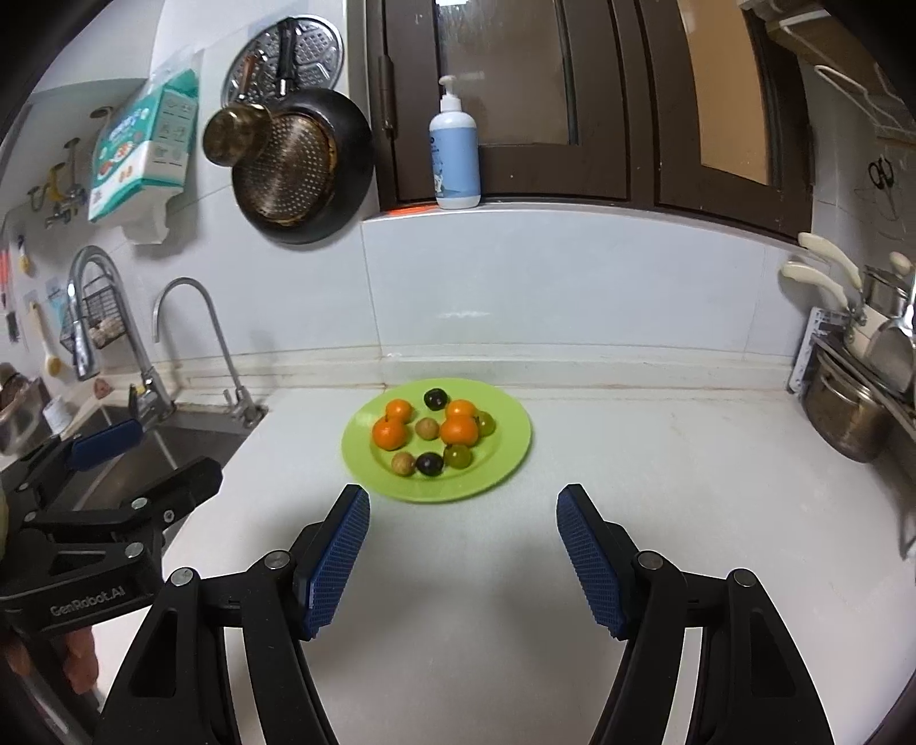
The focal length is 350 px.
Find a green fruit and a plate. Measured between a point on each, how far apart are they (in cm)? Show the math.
Green fruit: pixel (456, 456), depth ≈ 35.8 cm
Plate: pixel (497, 454), depth ≈ 36.9 cm
Offset across the image ≈ 4.3 cm
Depth offset = 36.9 - 35.8 = 1.1 cm
Distance = √(offset across the image² + depth offset²) = √(4.3² + 1.1²) = 4.4 cm
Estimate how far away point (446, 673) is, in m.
0.193
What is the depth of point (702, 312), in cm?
41.5
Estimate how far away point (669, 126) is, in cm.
33.0
